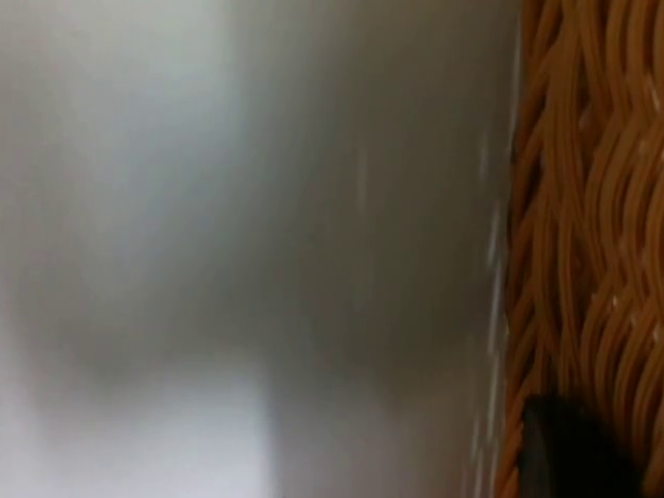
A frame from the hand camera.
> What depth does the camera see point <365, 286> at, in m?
Approx. 0.129 metres.
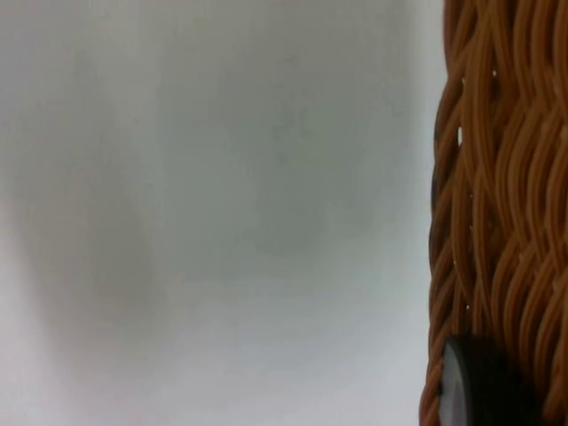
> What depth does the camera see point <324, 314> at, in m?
Approx. 0.298 metres.
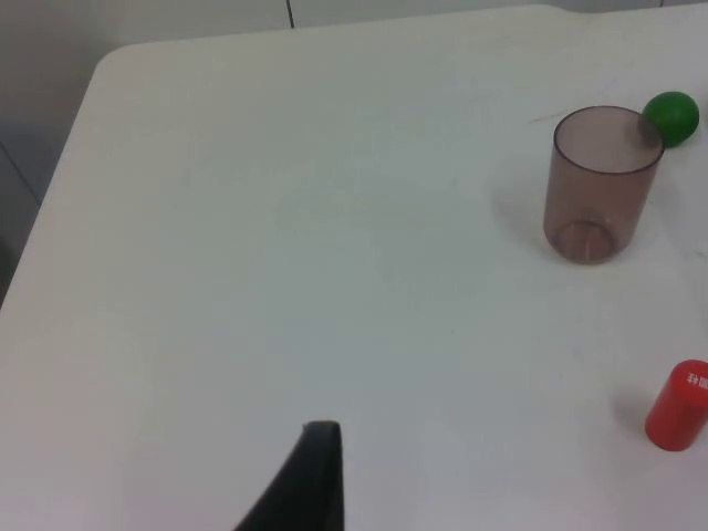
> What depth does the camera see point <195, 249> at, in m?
Approx. 0.554 metres.
